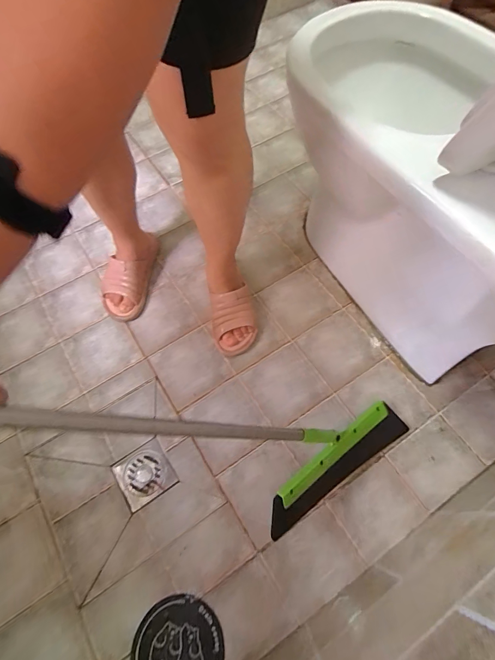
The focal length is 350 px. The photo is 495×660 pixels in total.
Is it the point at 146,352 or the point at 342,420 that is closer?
the point at 342,420

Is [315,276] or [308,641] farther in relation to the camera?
[315,276]

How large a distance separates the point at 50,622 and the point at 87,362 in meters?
0.469

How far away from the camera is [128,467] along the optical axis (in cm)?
70.6

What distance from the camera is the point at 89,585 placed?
2.002 feet

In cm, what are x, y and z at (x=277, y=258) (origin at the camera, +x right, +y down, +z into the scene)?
(7.7, -18.4, 90.5)

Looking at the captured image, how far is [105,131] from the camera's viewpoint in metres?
0.181

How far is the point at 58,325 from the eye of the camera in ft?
2.773

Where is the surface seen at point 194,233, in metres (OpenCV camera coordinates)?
(-0.141, -0.260, 0.942)

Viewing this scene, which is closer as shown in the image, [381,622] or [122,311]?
[381,622]

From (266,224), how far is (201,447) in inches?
23.28

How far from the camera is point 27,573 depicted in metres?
0.611

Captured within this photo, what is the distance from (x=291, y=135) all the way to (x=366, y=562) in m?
1.162

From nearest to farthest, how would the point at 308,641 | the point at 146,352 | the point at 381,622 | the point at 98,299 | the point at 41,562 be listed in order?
the point at 381,622
the point at 308,641
the point at 41,562
the point at 146,352
the point at 98,299

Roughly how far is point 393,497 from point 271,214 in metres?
0.727

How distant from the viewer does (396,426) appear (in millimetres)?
711

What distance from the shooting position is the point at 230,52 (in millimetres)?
370

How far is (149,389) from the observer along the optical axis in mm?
768

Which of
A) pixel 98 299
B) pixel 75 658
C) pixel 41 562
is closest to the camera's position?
pixel 75 658

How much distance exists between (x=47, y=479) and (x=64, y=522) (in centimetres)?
8.9

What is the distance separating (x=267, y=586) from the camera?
599 millimetres

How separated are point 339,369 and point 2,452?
0.728 metres

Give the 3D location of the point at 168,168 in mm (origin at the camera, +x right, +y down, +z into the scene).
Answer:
(-245, -499, 1084)
